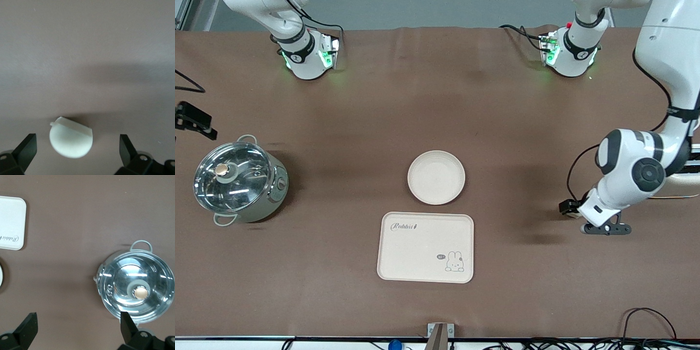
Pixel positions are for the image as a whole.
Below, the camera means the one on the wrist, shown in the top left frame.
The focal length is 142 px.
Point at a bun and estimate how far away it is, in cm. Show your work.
Position in the image: (71, 142)
Edges: (50, 131), (91, 147)
Size in pixels = sqrt((91 - 50)^2 + (147 - 131)^2) = 44 px
Actual size ≈ 6.4 cm
Depth = focal length * actual size / size in pixels = 142 * 6.4 / 44 = 20.7 cm
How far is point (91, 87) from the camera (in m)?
0.219
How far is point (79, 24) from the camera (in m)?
0.204
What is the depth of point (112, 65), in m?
0.214
